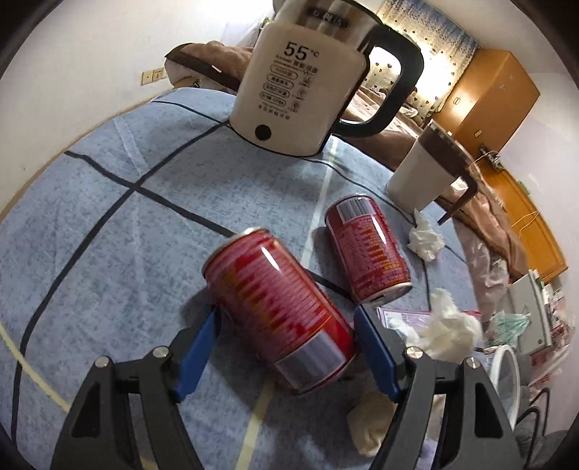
### At what distance from the camera does the surface at (180,224) appear? Roughly is fine. Tell me briefly.
The camera depth at the surface at (180,224) is 15 centimeters.

### I'd like to know which is nearer the camera: the surface at (462,215) or the surface at (371,330). Answer in a sentence.
Between the surface at (462,215) and the surface at (371,330), the one closer to the camera is the surface at (371,330).

### Need to know if the surface at (295,239) is further from the camera than the surface at (470,303).
No

### Is the surface at (110,281) located more distant from the camera compared to the surface at (185,207)?
No

